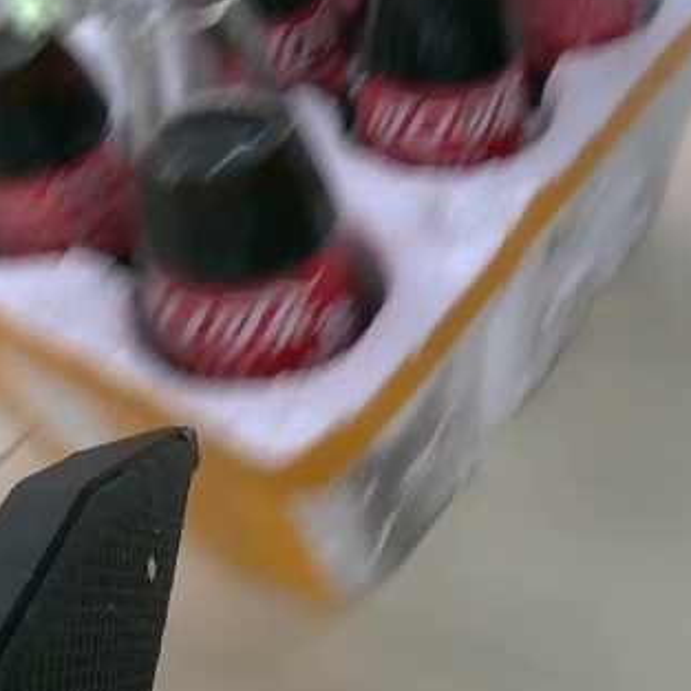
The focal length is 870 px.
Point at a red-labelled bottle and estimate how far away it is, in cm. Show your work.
Position in the image: (440, 96)
Opposite edges: (367, 13), (513, 13)
Size in the image = 513 - 367 = 146 px
Actual size ~ 4.1 cm
Distance = focal length * actual size / size in the image = 870 * 4.1 / 146 = 24.4 cm
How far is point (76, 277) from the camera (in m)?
0.23
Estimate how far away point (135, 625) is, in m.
0.08
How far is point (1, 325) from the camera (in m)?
0.23
